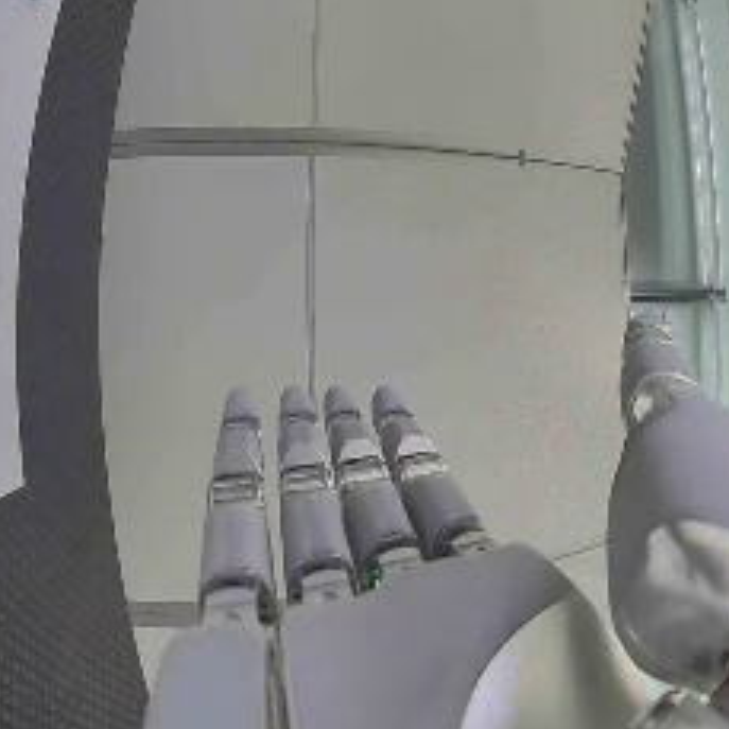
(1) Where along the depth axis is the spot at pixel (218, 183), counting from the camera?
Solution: 0.960 m
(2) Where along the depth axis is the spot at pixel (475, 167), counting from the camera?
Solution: 1.002 m
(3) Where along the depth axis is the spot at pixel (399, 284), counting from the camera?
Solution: 1.016 m
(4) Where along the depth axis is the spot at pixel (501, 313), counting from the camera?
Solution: 1.040 m
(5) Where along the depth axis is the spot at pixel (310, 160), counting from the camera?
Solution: 0.973 m
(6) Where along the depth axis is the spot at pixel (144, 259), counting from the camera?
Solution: 0.965 m
